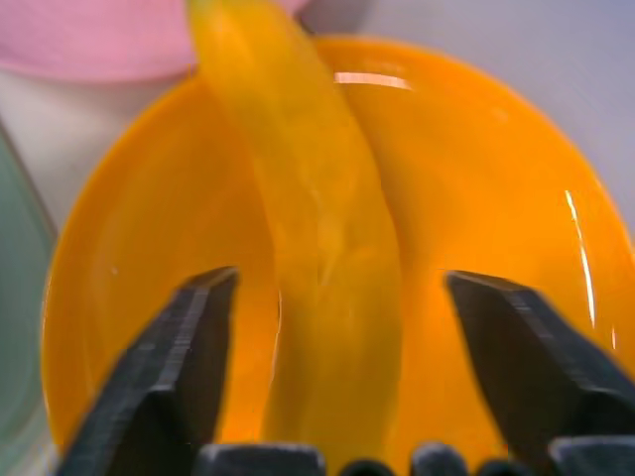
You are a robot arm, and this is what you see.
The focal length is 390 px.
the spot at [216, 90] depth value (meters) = 0.125
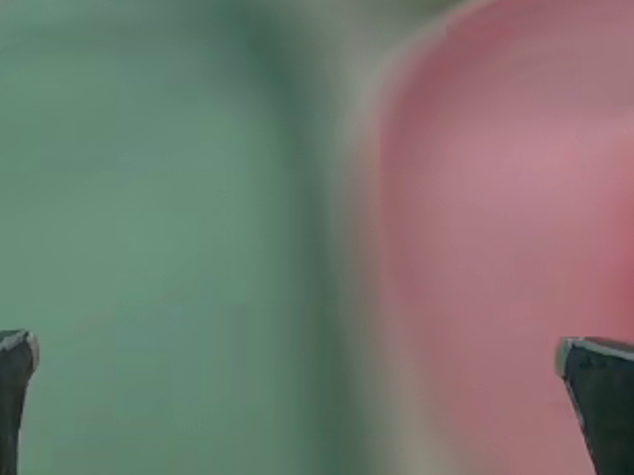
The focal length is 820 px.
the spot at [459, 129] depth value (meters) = 0.228
